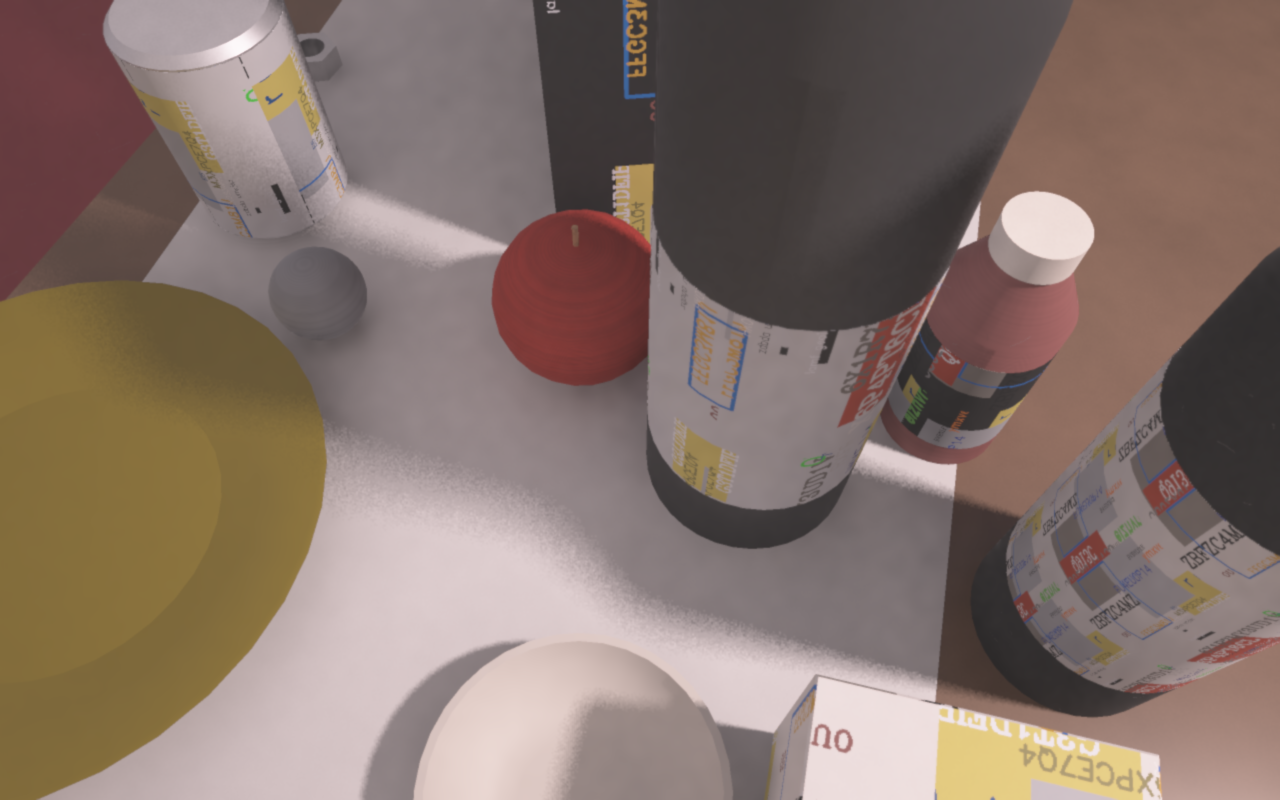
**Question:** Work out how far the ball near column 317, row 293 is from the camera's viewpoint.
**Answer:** 38.6 centimetres.

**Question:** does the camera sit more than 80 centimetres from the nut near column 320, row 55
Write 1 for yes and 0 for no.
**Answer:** 0

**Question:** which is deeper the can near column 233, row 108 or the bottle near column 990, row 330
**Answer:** The can.

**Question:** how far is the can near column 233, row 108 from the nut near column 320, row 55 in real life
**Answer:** 14.4 centimetres.

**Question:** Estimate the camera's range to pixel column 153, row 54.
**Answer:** 35.7 centimetres.

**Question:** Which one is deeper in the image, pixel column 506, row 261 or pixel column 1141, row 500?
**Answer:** Pixel column 506, row 261.

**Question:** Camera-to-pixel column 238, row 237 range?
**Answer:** 45.1 centimetres.

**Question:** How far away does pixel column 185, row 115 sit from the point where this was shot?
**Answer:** 37.8 centimetres.

